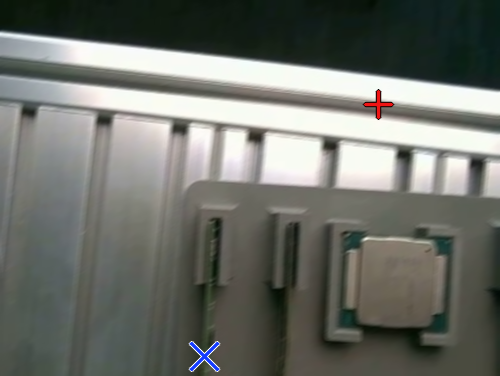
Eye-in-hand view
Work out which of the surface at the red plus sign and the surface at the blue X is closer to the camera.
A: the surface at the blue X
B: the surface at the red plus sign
A
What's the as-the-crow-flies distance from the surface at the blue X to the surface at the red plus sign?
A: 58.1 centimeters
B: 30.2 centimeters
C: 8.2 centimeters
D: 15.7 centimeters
D
